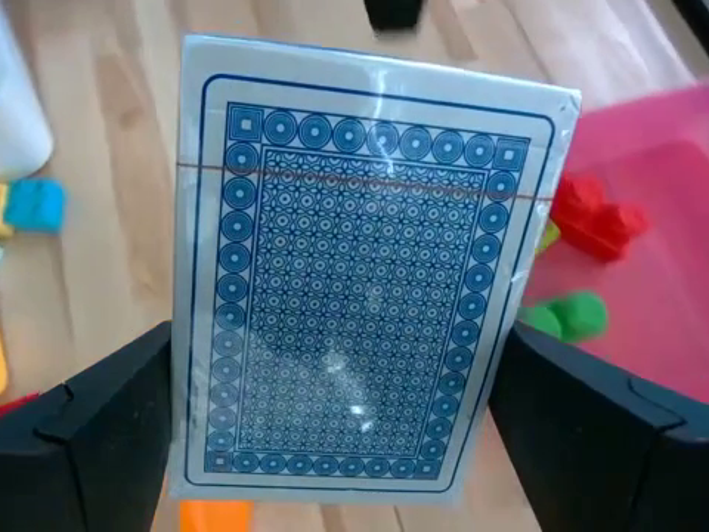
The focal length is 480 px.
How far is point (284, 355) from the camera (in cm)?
9.1
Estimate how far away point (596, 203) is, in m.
0.315
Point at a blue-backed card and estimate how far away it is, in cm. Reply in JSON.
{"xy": [365, 281], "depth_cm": 8.7}
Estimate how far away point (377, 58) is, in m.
0.074
